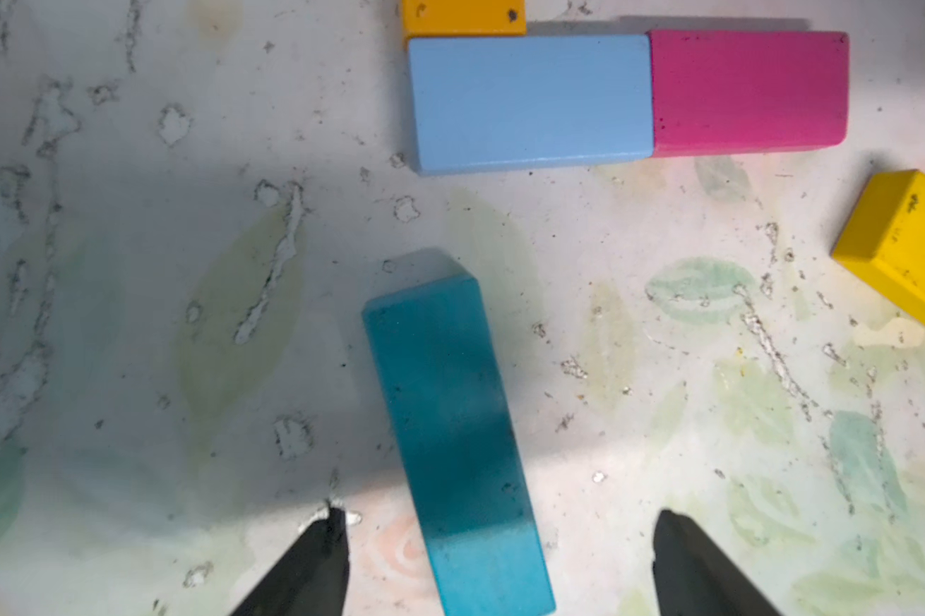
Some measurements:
How far is the light blue block @ column 517, row 100 from the end effector fingertips? In inches, please. Roughly is fine.
Around 3 inches

Point the gripper at the magenta block @ column 748, row 92: going by the camera picture, up or down?
Up

The magenta block @ column 748, row 92 - right of the hand or not?
Yes

